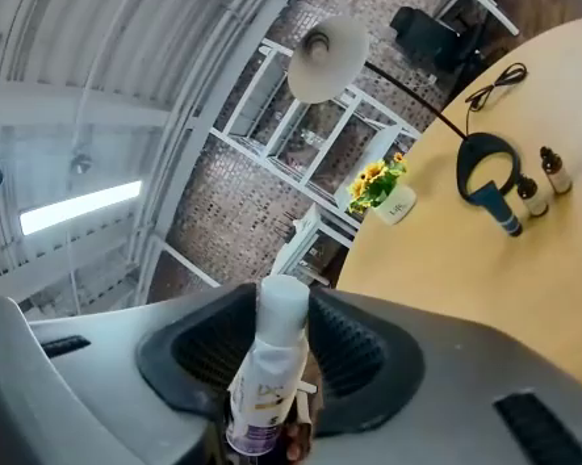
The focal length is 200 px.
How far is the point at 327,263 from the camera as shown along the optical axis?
8.993ft

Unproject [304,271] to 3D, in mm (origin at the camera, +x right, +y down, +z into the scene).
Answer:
(167, 497, 2574)

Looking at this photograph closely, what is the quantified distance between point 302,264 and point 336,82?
2524 millimetres

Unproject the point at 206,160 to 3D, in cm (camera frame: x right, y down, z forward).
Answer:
(-115.3, -94.2, 243.2)

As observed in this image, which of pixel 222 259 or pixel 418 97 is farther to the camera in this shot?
pixel 222 259

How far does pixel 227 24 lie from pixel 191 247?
3193mm

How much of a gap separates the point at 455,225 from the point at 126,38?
2.458 meters

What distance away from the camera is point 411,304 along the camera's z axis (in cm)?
36.7

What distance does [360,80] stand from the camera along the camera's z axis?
1.740 m

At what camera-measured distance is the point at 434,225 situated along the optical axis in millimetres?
411

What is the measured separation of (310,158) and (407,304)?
2.092 m

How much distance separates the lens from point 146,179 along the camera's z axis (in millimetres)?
2112

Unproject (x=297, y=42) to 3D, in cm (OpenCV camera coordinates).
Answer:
(10.6, -218.0, 164.4)

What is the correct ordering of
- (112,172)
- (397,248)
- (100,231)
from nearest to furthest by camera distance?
(397,248) < (112,172) < (100,231)

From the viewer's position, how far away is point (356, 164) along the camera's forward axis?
207.4cm

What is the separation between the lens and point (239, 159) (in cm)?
235.1

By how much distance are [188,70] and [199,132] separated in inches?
33.64

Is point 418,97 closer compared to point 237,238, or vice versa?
point 418,97

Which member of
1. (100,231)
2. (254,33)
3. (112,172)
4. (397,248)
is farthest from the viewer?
(100,231)

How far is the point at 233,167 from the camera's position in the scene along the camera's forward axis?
241.1 centimetres

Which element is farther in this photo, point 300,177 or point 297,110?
point 300,177

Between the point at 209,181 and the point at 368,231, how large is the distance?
2.420m

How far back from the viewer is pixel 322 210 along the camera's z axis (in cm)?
221.7
